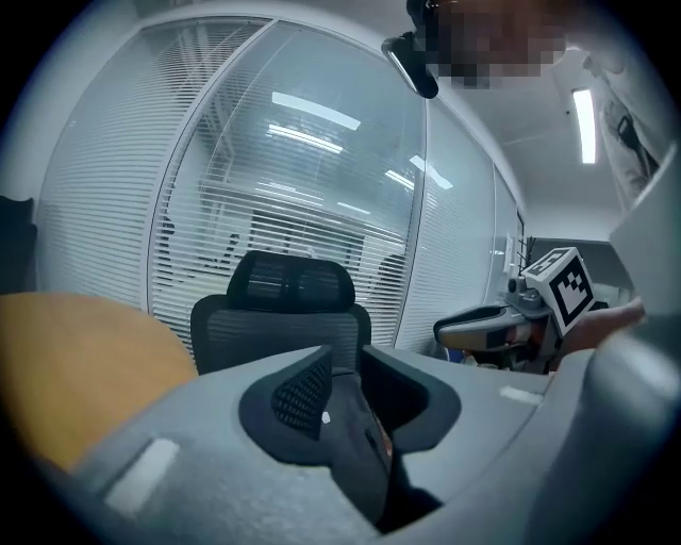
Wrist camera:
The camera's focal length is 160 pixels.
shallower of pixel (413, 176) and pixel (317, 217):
Pixel (317, 217).
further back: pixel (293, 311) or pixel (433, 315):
Pixel (433, 315).
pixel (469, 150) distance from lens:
901 mm.
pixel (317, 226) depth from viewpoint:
566 mm.
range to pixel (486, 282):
1173 mm.
